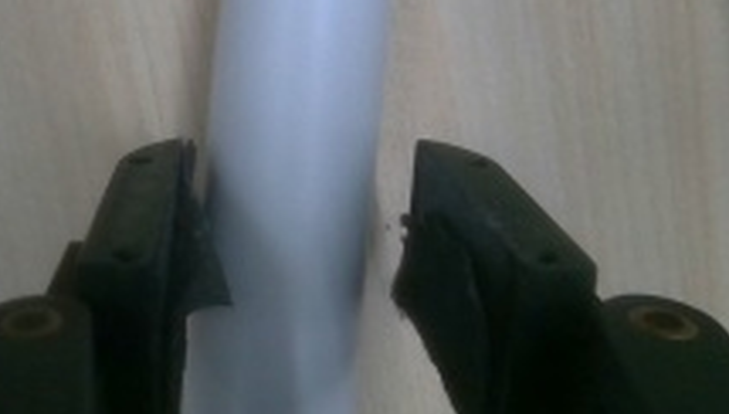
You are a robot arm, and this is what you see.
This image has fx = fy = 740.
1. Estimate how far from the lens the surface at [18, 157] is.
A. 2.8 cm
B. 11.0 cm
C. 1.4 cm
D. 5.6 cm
B.
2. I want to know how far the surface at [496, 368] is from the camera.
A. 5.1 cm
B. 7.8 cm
B.
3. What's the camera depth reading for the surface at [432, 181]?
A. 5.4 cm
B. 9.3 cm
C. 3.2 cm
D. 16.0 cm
B.
